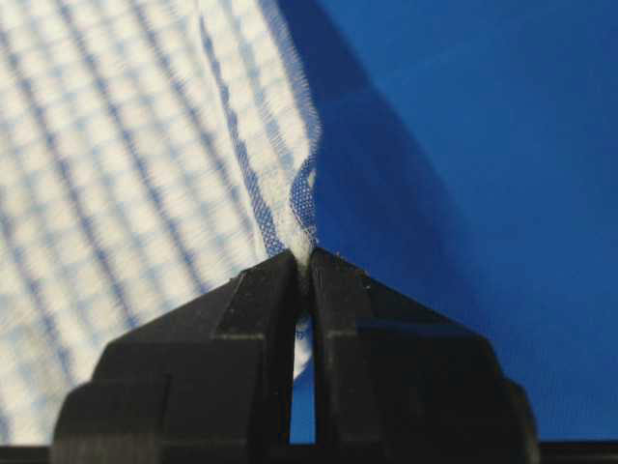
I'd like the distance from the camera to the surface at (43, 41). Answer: Roughly 25.0 cm.
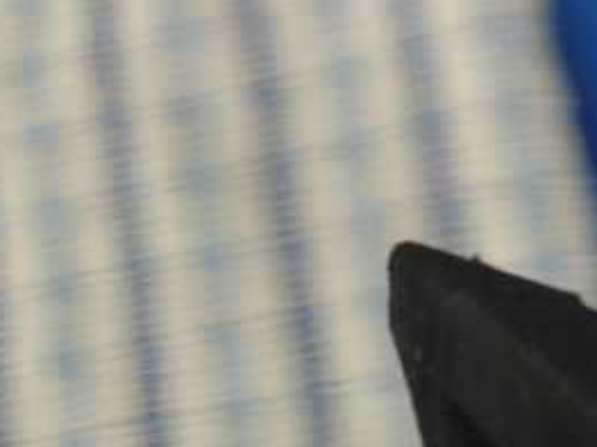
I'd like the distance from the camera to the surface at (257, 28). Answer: Roughly 26.2 cm.
